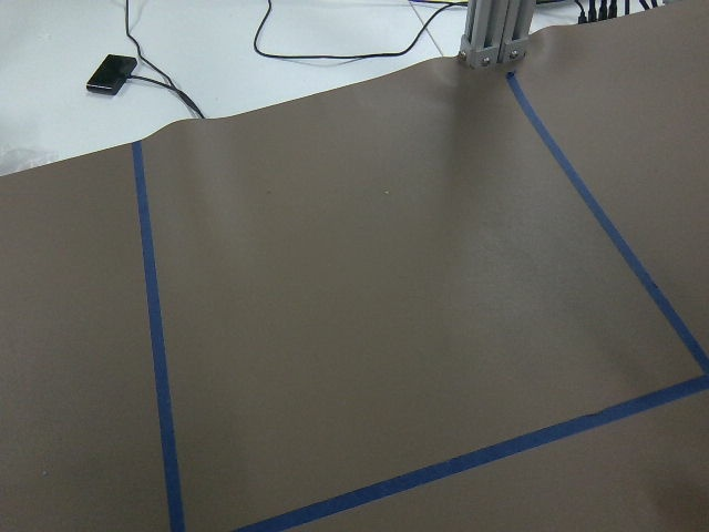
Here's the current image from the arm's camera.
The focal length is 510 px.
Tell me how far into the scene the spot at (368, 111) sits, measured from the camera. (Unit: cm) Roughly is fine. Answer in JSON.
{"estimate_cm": 54}
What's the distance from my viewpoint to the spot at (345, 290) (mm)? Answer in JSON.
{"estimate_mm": 438}
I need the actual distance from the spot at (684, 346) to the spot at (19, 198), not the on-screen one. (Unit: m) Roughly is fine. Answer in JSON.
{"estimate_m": 0.62}
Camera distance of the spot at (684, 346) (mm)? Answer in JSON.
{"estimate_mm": 393}
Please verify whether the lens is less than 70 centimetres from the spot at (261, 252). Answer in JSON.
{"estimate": true}
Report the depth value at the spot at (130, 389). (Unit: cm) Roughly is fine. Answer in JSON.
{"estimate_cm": 41}
